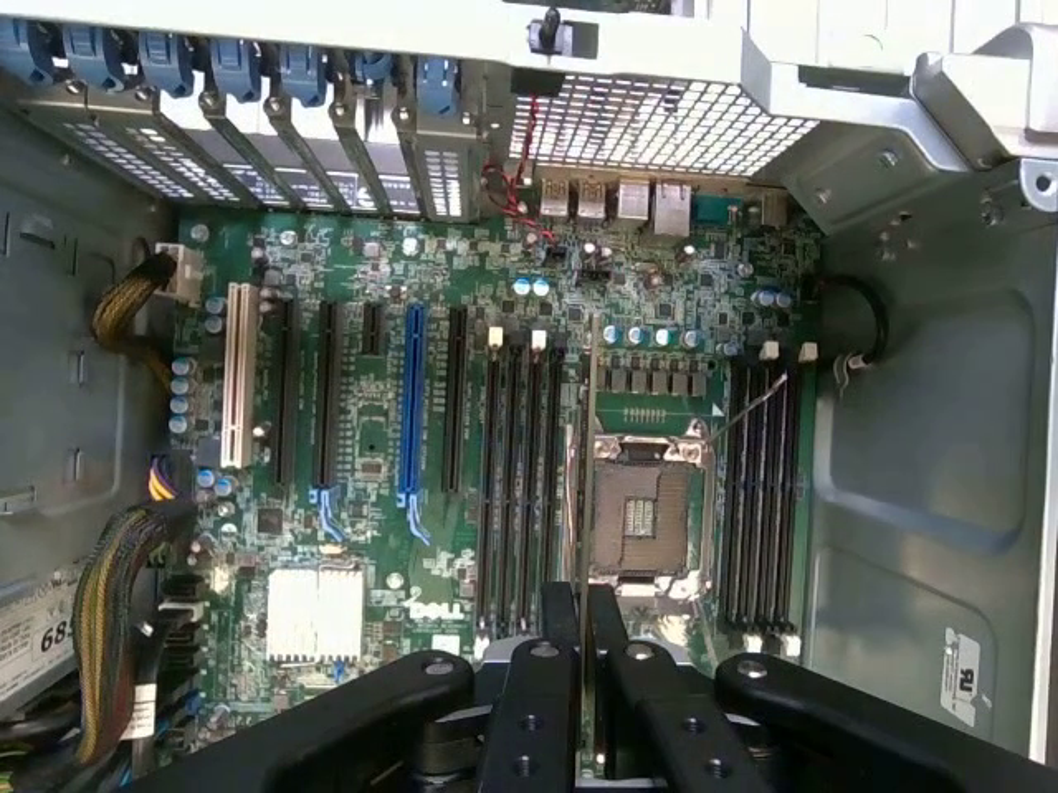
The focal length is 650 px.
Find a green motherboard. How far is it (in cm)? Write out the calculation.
Location: (354, 549)
Edges: (197, 476), (724, 478)
Span in pixels = sqrt((724 - 197)^2 + (478 - 476)^2) = 527 px
Real span ≈ 25.9 cm
Depth = focal length * real span / span in pixels = 650 * 25.9 / 527 = 31.9 cm
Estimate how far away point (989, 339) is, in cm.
22.0
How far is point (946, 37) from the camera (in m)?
0.204
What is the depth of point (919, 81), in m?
0.197
